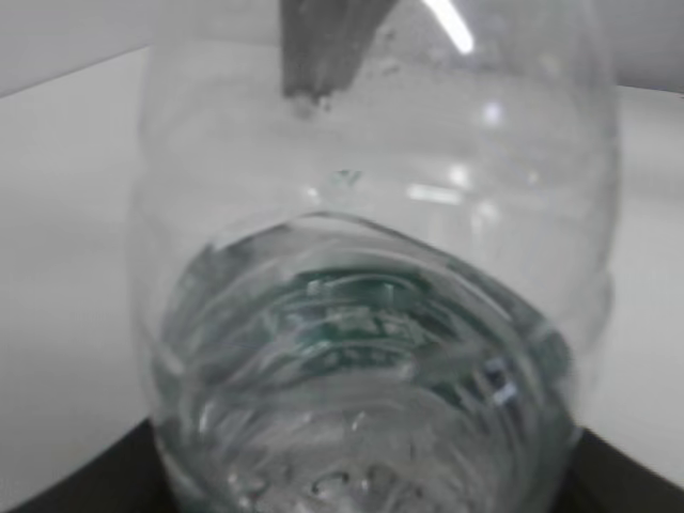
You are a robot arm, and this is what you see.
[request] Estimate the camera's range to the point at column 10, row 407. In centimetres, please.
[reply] 14.6 cm.
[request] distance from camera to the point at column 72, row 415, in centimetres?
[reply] 14.7 cm.
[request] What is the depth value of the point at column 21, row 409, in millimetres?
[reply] 146 mm.
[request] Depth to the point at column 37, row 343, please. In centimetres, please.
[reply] 16.9 cm.
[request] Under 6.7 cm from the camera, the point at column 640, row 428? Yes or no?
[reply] No.
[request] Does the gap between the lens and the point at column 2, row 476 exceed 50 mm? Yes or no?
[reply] Yes.
